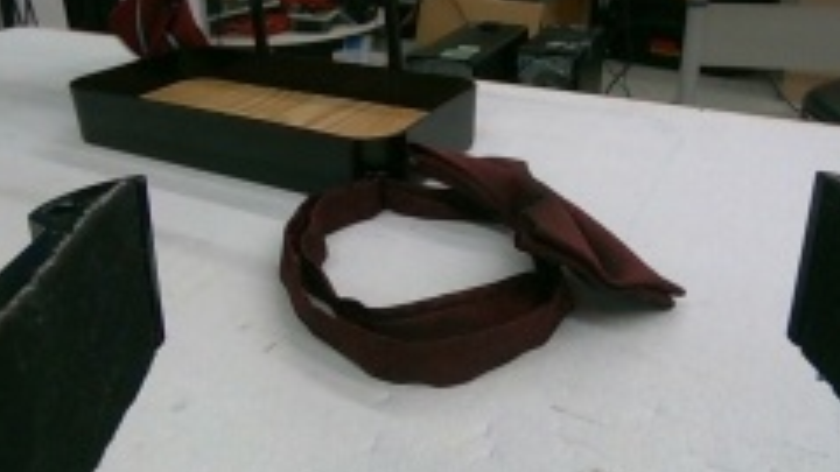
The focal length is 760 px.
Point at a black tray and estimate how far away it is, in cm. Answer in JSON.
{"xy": [278, 155], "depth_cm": 32.6}
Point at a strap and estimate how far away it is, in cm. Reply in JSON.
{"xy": [435, 340], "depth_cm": 20.4}
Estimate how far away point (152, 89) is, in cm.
44.3
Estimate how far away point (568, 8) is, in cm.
264.6
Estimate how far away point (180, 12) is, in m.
0.46
